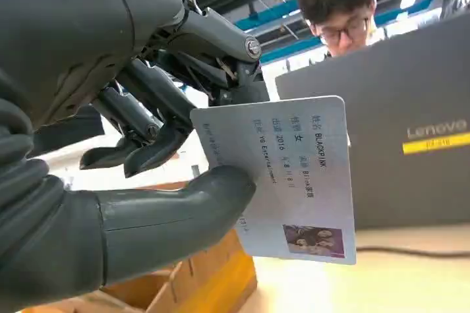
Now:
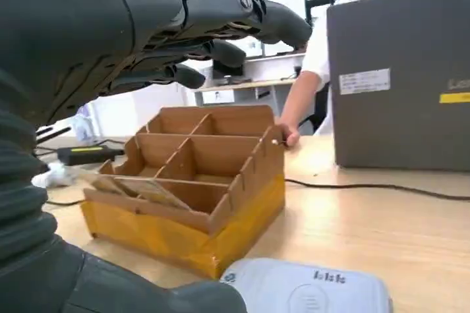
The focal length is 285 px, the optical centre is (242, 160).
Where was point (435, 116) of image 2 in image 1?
[403, 167]
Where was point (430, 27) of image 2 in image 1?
[374, 83]
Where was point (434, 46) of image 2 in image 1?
[383, 99]
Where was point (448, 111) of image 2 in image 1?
[415, 160]
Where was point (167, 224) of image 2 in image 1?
out of view
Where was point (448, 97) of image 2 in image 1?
[411, 146]
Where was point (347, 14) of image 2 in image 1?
[295, 80]
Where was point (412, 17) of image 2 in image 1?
[355, 76]
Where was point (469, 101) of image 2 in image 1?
[433, 148]
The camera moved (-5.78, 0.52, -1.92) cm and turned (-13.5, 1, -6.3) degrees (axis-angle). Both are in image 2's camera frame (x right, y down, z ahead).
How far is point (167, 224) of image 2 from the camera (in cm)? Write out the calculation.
In image 1: out of view, so can't triangulate
Depth by eye ≈ 27.7 cm
